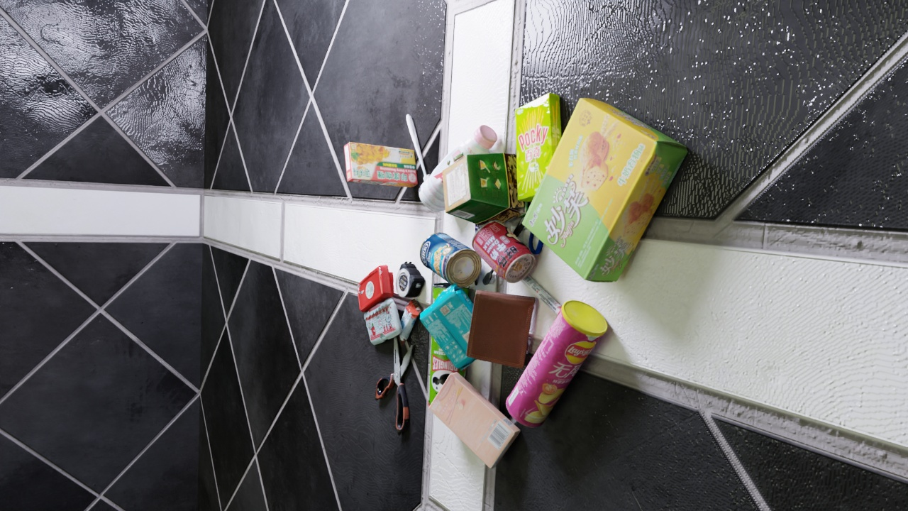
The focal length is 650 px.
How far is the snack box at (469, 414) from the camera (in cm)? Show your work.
Edges: (439, 389), (506, 450)
Physical size across the line of sight: about 15.8 cm
Size in pixels = sqrt((506 - 439)^2 + (450 - 389)^2) = 91 px
Depth = focal length * physical size / size in pixels = 650 * 15.8 / 91 = 112.9 cm
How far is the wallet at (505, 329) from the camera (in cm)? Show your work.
Edges: (506, 293), (495, 363)
Physical size across the line of sight: about 11.8 cm
Size in pixels = sqrt((506 - 495)^2 + (363 - 293)^2) = 71 px
Depth = focal length * physical size / size in pixels = 650 * 11.8 / 71 = 108.0 cm
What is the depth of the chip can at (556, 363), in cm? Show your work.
Edges: (591, 306), (512, 421)
Physical size across the line of sight: about 21.2 cm
Size in pixels = sqrt((591 - 512)^2 + (421 - 306)^2) = 140 px
Depth = focal length * physical size / size in pixels = 650 * 21.2 / 140 = 98.4 cm
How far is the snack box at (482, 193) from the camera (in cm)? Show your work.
Edges: (444, 203), (523, 203)
Physical size across the line of sight: about 13.5 cm
Size in pixels = 523 - 444 = 79 px
Depth = focal length * physical size / size in pixels = 650 * 13.5 / 79 = 111.1 cm
